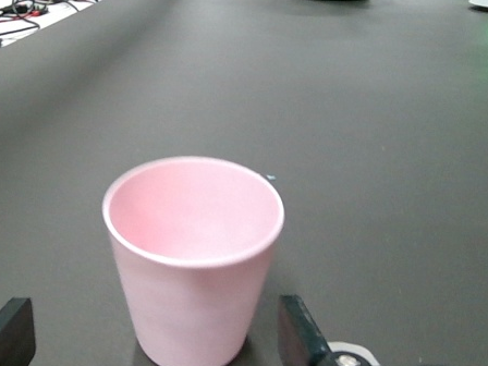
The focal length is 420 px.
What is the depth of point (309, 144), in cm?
40.6
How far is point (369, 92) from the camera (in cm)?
53.2
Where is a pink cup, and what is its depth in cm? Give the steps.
Pixel: (195, 222)
Edge pixels: (178, 157), (232, 359)
Apparent size = sqrt((232 - 178)^2 + (359 - 157)^2) = 209 px
Real size: about 10.1 cm
Distance = focal length * real size / apparent size = 420 * 10.1 / 209 = 20.3 cm
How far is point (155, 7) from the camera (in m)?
1.020
